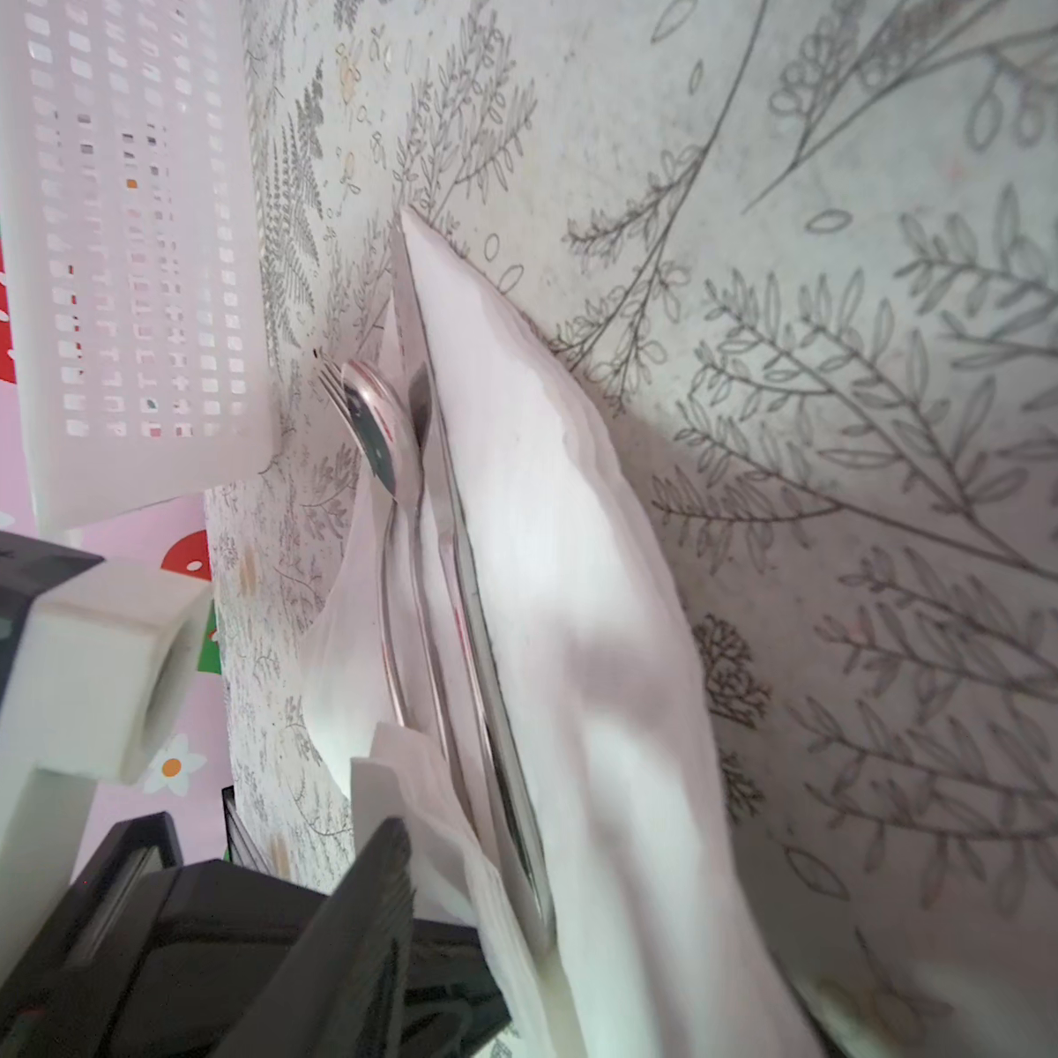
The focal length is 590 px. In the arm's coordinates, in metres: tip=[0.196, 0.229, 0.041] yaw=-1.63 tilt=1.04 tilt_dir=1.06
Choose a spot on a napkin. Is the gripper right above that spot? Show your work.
Napkin: pixel (659, 979)
Where the gripper would land: (602, 819)
Offset right in the image ≈ 0.018 m
Offset up in the image ≈ -0.012 m
Image right, in the arm's axes = (cos(yaw), sin(yaw)) = (cos(-1.63), sin(-1.63)) = (-0.059, -0.998)
Image up, in the arm's axes = (-sin(yaw), cos(yaw)) = (0.998, -0.059)
Move = offset right × image right + offset up × image up = 0.018 × (-0.059, -0.998) + (-0.012) × (0.998, -0.059) = (-0.013, -0.017) m
Target = tip + move = (0.196, 0.229) + (-0.013, -0.017) = (0.183, 0.212) m
Length of the move = √((-0.013)² + (-0.017)²) = 0.021 m
Lined up (within 0.02 m)? 0.021 ≥ 0.02, so no
